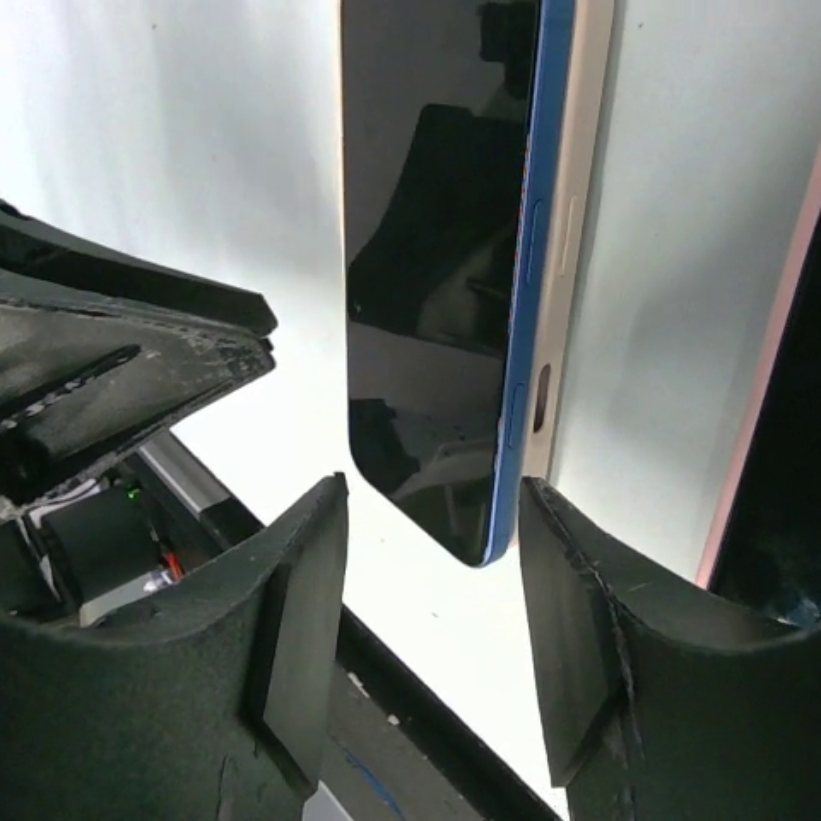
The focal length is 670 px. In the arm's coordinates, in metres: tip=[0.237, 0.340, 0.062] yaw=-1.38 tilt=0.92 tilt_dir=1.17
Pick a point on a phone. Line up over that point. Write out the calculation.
Phone: pixel (455, 86)
Spot straight below the gripper: (513, 452)
Offset right in the picture ≈ -0.019 m
Offset up in the picture ≈ 0.083 m
Picture right, in the arm's axes = (cos(yaw), sin(yaw)) = (cos(-1.38), sin(-1.38)) = (0.190, -0.982)
Picture up, in the arm's axes = (-sin(yaw), cos(yaw)) = (0.982, 0.190)
Move = offset right × picture right + offset up × picture up = -0.019 × (0.190, -0.982) + 0.083 × (0.982, 0.190) = (0.078, 0.034) m
Goal = tip + move = (0.237, 0.340) + (0.078, 0.034) = (0.315, 0.374) m
Distance to move = √(0.078² + 0.034²) = 0.085 m
Lined up before the move (within 0.02 m)? 0.085 ≥ 0.02, so no
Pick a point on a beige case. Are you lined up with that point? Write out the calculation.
Beige case: pixel (592, 29)
Spot straight below the gripper: (513, 452)
Offset right in the picture ≈ 0.009 m
Offset up in the picture ≈ 0.092 m
Picture right, in the arm's axes = (cos(yaw), sin(yaw)) = (cos(-1.38), sin(-1.38)) = (0.190, -0.982)
Picture up, in the arm's axes = (-sin(yaw), cos(yaw)) = (0.982, 0.190)
Move = offset right × picture right + offset up × picture up = 0.009 × (0.190, -0.982) + 0.092 × (0.982, 0.190) = (0.092, 0.009) m
Goal = tip + move = (0.237, 0.340) + (0.092, 0.009) = (0.329, 0.349) m
Distance to move = √(0.092² + 0.009²) = 0.092 m
Lined up (within 0.02 m)? 0.092 ≥ 0.02, so no
